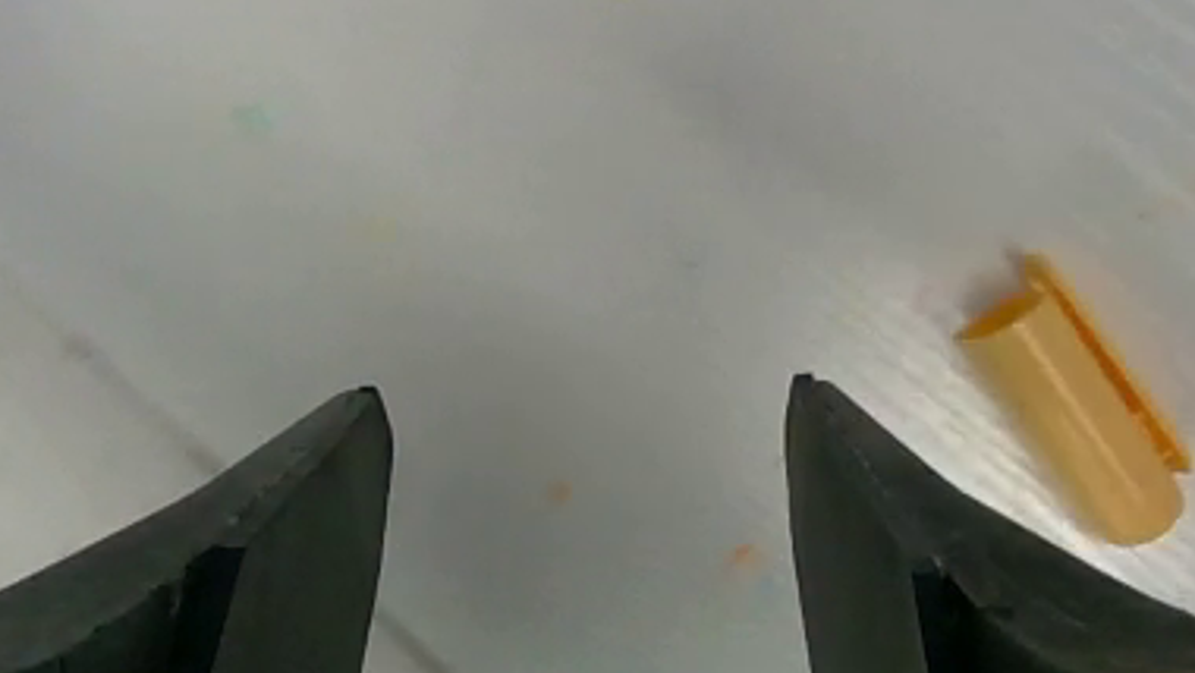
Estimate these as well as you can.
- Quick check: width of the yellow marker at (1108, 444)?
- 1.9 centimetres
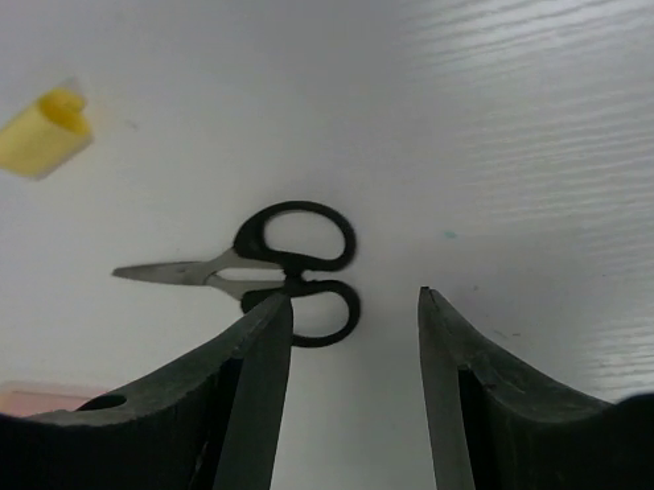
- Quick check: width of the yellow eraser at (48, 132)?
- 2.5 centimetres
